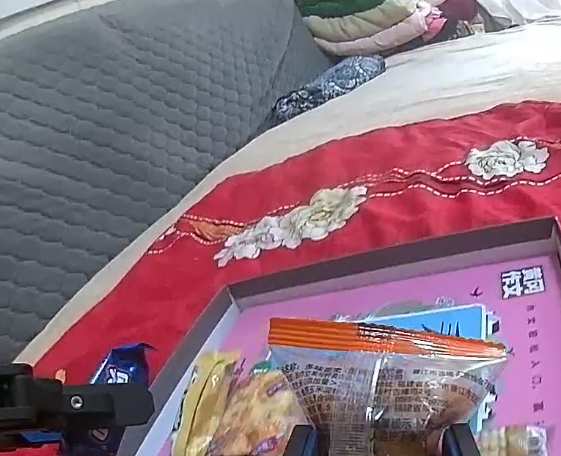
How far are pixel (271, 275) and pixel (36, 258) from each other in inches? Roughly is fine.
22 in
Pixel (458, 84) — depth in inches? Roughly is fine.
35 in
how far between pixel (428, 376) and pixel (116, 164)
(in inches) Roughly is fine.
38 in
So how far away from us is pixel (36, 258) in this picture in inches? Roughly is fine.
30 in
Can you tell how far pixel (321, 172) is from the camera in inches? Roughly is fine.
26 in
Which is nearer to us in this shot, pixel (271, 275) or pixel (116, 164)?
pixel (271, 275)
